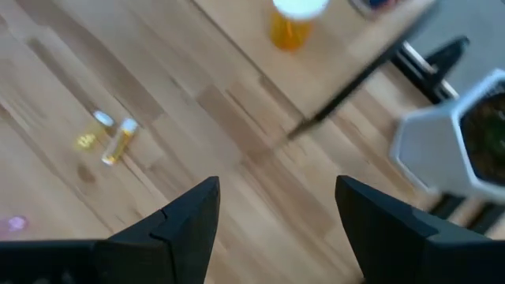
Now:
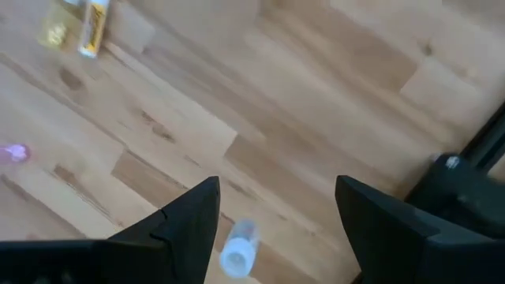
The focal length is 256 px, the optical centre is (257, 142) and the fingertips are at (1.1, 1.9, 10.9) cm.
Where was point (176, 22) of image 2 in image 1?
[179, 153]
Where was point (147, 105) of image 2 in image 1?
[142, 208]
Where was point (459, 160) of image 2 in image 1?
out of view
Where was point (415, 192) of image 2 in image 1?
out of view
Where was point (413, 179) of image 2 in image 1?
out of view
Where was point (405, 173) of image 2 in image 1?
out of view
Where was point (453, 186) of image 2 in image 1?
out of view
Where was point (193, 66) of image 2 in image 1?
[184, 186]
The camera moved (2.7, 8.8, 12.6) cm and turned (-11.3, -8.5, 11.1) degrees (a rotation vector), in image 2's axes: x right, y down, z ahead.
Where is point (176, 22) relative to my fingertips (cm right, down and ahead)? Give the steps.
Match in image 1: (179, 153)
Lens distortion: small
With the camera's turn undone = (179, 153) rotated by (11.3, 8.5, -11.1) degrees = (217, 114)
Shift in y = 114 - 22 = 92 px
Pixels from centre = 114 - 142 = -28 px
Depth = (focal length · move down - pixels from centre · move ahead) / shift = (256 · 8.8 - (-28) · 12.6) / 92 = (2252.8 - (-352.8)) / 92 = 2605.6 / 92 = 28.3 cm
Right of the camera = (x - centre x) · depth / focal length = (176 - 257) · 28.3 / 256 = -9.0 cm
Down from the camera = (y - centre y) · depth / focal length = (22 - 142) · 28.3 / 256 = -13.3 cm
From the fingertips = (right, down, depth) - fingertips = (-9.0, -13.3, 28.3) - (1.1, 1.9, 10.9) = (-10.1, -15.2, 17.4) cm
Between the fingers? no
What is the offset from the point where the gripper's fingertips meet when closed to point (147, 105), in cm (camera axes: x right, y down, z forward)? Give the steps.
Match in image 1: (142, 208)
Lens distortion: small
With the camera's turn undone = (142, 208) rotated by (11.3, 8.5, -11.1) degrees = (197, 170)
Shift in y = 170 - 105 = 65 px
Pixels from centre = 170 - 142 = 28 px
Depth = (focal length · move down - pixels from centre · move ahead) / shift = (256 · 8.8 - 28 · 12.6) / 65 = (2252.8 - 352.8) / 65 = 1900 / 65 = 29.2 cm
Right of the camera = (x - centre x) · depth / focal length = (147 - 257) · 29.2 / 256 = -12.5 cm
Down from the camera = (y - centre y) · depth / focal length = (105 - 142) · 29.2 / 256 = -4.2 cm
From the fingertips = (right, down, depth) - fingertips = (-12.5, -4.2, 29.2) - (1.1, 1.9, 10.9) = (-13.6, -6.1, 18.3) cm
Between the fingers? no
